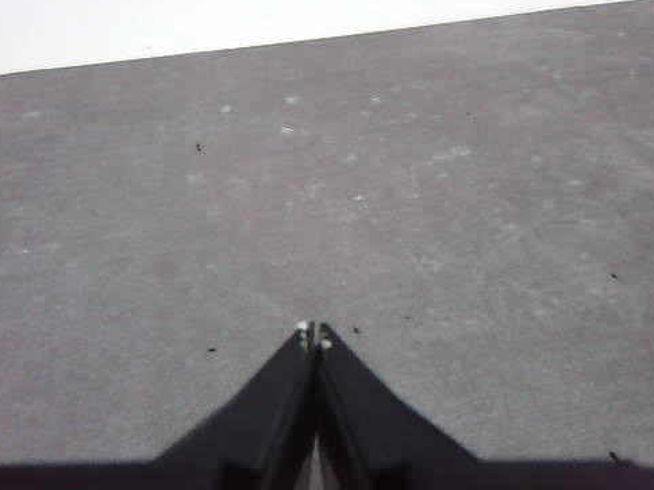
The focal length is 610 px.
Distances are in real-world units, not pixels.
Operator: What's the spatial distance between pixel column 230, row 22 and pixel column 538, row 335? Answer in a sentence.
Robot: It's about 21.8 inches.
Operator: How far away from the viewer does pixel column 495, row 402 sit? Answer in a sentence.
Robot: The camera is 10.7 inches from pixel column 495, row 402.
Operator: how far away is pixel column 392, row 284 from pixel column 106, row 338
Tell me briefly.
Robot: About 6.1 inches apart.
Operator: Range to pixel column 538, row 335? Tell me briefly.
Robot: Depth: 12.0 inches.
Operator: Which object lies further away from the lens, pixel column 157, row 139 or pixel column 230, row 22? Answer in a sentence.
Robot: It's pixel column 230, row 22.
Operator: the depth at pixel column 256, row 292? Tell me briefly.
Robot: Estimated at 13.5 inches.
